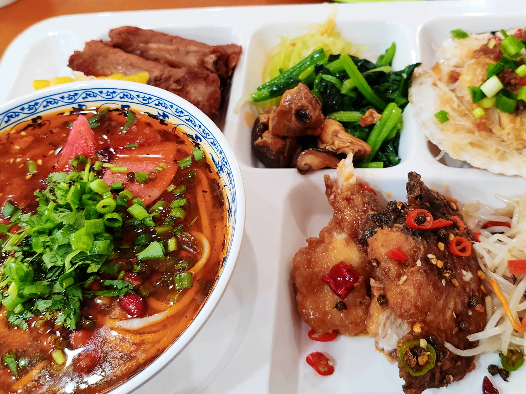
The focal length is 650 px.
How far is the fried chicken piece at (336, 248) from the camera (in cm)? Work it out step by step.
Endpoints: (346, 156), (325, 334)
Actual span ≈ 8.1 cm
Apparent span = √((346 − 325)² + (334 − 156)²) = 179 px
Depth = focal length × actual span / apparent span = 650 × 8.1 / 179 = 29.4 cm
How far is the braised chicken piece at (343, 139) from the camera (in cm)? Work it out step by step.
Endpoints: (320, 132), (370, 148)
Actual span ≈ 2.7 cm
Apparent span = √((370 − 320)² + (148 − 132)²) = 52 px
Depth = focal length × actual span / apparent span = 650 × 2.7 / 52 = 33.8 cm
